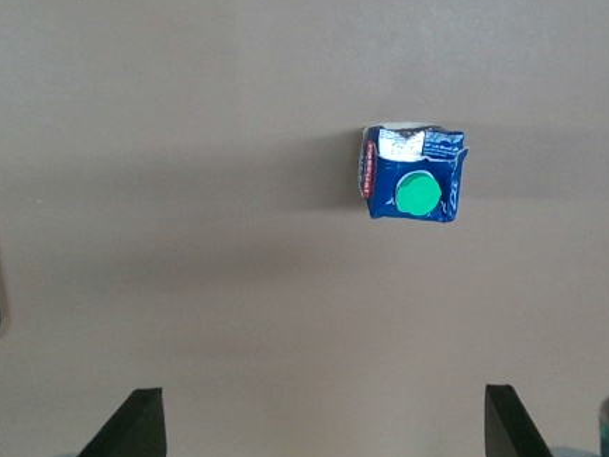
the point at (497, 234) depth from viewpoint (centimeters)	59
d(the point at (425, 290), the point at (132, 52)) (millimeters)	406
